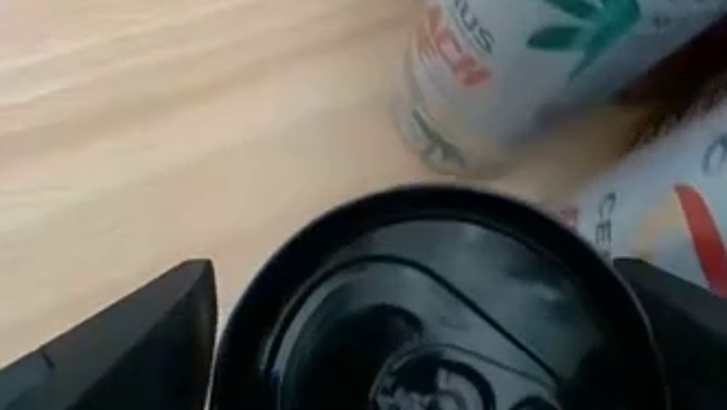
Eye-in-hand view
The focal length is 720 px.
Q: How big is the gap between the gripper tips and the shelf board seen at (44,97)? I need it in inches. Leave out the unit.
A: 7.3
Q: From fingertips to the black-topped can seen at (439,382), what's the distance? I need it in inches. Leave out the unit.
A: 0.8
